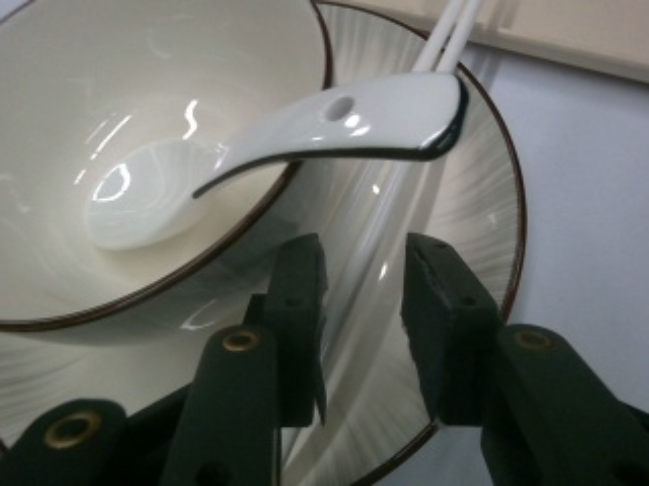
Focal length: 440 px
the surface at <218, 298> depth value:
9.4 cm
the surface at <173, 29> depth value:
13.8 cm
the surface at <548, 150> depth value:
16.3 cm
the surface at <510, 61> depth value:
18.3 cm
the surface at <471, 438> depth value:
12.8 cm
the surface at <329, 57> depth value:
10.0 cm
